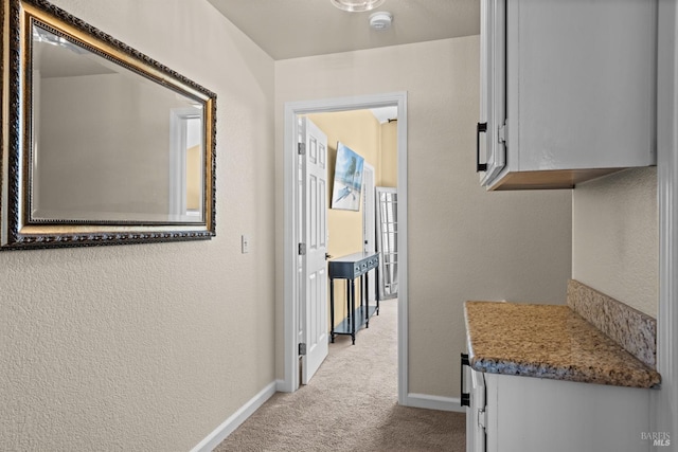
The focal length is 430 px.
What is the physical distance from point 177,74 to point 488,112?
1.41 m

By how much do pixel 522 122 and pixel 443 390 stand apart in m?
2.20

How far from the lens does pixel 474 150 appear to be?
9.02ft

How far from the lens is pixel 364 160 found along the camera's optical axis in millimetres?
5934

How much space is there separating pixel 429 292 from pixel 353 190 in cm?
253

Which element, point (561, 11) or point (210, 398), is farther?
point (210, 398)

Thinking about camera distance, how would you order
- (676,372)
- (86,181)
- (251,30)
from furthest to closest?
(251,30), (86,181), (676,372)

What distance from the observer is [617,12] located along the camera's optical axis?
3.41 feet

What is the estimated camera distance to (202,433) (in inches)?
88.6

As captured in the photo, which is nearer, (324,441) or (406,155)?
(324,441)

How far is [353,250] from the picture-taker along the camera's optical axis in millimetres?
5527

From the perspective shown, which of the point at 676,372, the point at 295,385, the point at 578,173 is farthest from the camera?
the point at 295,385

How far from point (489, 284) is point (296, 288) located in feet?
4.32

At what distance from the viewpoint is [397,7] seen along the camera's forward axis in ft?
7.79

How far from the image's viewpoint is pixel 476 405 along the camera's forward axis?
1279 mm

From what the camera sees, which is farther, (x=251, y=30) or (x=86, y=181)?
(x=251, y=30)

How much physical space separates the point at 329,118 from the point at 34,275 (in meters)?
3.31

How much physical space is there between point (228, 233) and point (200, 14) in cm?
117

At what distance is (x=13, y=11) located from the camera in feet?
4.15

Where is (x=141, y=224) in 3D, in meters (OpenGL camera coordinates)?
(-0.81, 0.00, -1.78)

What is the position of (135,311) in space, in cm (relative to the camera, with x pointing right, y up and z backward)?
(-83, -35, -177)

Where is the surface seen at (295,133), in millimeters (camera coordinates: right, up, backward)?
(-314, 658, -3094)

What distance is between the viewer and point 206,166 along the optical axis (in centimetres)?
225
